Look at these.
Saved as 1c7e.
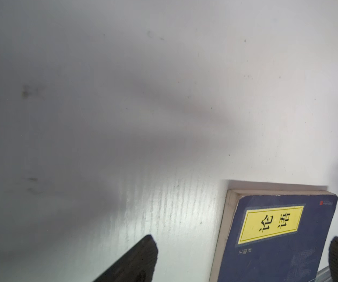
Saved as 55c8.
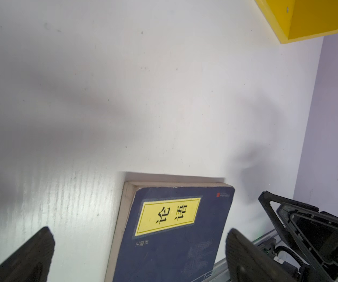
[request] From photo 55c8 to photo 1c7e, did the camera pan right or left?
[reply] Left
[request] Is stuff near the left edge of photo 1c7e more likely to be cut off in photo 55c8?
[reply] Yes
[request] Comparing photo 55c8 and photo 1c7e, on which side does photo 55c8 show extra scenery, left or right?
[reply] Right
